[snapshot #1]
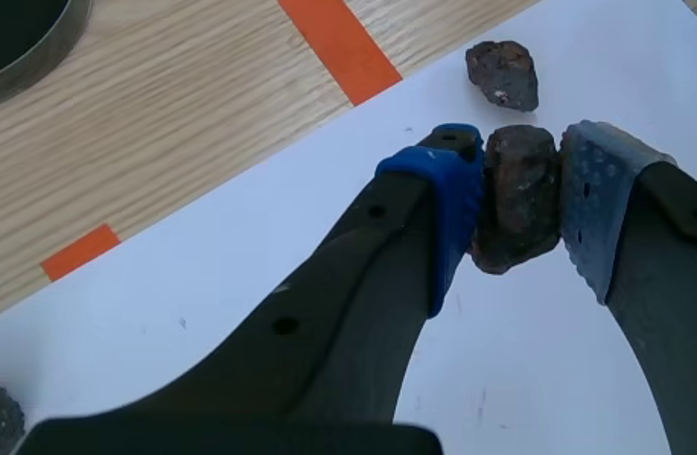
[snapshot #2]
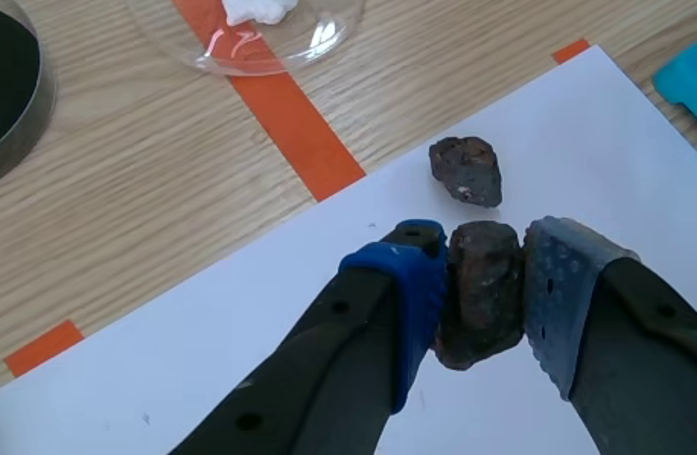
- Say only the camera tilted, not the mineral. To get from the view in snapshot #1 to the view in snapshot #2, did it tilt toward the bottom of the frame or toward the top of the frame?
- toward the top of the frame
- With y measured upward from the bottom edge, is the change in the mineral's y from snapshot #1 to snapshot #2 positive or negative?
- negative
